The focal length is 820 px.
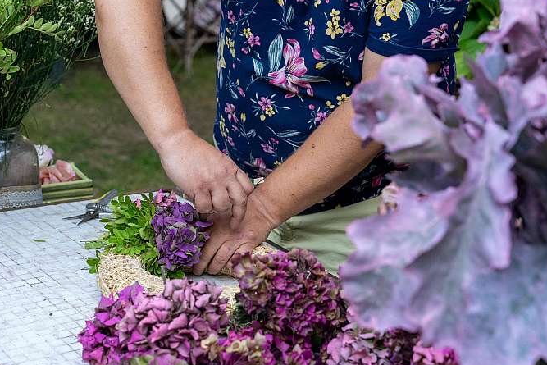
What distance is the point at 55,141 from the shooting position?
5397 millimetres

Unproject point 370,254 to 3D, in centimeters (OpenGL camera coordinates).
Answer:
(7, -5, -59)

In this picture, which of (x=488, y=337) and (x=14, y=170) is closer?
(x=488, y=337)

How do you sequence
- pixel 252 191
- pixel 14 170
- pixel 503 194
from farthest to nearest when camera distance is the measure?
pixel 14 170 → pixel 252 191 → pixel 503 194

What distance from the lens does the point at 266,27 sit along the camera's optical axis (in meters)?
1.56

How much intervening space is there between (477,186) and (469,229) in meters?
0.03

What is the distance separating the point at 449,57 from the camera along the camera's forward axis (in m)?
1.52

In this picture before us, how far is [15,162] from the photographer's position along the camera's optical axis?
1.77m

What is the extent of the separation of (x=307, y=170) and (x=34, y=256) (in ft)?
1.69

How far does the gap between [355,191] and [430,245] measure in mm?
1138

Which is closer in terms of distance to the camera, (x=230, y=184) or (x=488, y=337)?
(x=488, y=337)

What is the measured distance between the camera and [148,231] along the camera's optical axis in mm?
1336

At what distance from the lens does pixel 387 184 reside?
5.79 feet

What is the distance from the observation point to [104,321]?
3.30 feet

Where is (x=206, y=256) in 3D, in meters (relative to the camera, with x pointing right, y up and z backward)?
(-0.11, -0.12, -1.35)

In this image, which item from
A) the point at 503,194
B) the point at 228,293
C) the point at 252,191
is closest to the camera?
the point at 503,194

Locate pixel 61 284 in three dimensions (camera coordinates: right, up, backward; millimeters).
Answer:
(-351, -169, -1355)

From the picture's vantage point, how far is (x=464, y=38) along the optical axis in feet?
10.6

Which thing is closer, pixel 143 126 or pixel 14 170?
pixel 143 126

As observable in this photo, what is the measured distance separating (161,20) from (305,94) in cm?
32

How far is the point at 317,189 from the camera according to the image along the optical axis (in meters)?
1.42

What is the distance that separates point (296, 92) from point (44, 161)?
73cm

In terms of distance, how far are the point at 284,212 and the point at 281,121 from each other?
0.74 feet
